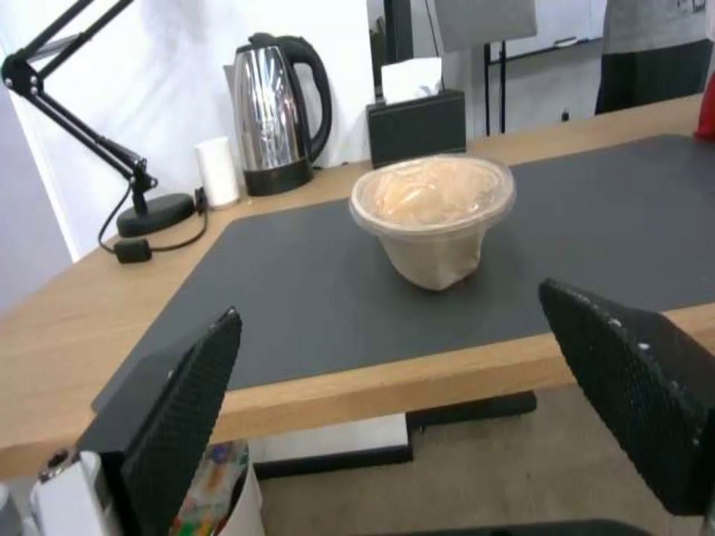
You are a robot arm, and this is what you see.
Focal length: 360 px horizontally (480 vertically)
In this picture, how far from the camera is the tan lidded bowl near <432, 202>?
About 41.3 centimeters
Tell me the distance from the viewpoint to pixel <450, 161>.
About 42.2 centimeters
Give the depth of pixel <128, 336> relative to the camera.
About 38.1 centimeters
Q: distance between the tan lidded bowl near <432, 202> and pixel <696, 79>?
About 107.8 centimeters
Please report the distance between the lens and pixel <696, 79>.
About 98.5 centimeters
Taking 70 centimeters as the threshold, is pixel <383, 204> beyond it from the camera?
No
